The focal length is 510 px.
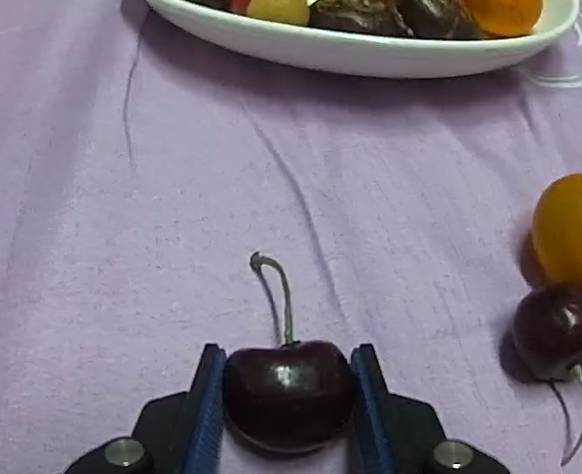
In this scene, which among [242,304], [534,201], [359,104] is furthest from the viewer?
[359,104]

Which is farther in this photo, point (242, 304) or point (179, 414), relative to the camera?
point (242, 304)

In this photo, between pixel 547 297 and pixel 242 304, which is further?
pixel 242 304

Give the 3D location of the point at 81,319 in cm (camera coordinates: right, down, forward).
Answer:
(-6.0, 2.4, 13.6)

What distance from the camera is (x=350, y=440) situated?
118 millimetres

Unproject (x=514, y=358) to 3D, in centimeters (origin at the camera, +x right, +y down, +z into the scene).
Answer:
(6.4, 3.5, 13.3)

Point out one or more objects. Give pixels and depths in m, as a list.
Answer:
- white oval bowl (203,18): 0.181 m
- dark cherry (288,396): 0.104 m

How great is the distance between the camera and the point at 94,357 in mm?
129

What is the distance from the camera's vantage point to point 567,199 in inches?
5.25

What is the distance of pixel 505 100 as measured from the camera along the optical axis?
0.687ft

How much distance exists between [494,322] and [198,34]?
0.159 meters

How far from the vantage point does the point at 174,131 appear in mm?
186

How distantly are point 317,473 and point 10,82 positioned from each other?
0.218 metres

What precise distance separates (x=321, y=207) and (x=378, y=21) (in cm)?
8.4

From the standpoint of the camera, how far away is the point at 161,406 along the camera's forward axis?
0.095 metres

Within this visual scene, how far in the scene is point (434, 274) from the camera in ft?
0.492

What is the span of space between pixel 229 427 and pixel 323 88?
143mm

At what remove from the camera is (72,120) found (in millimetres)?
191
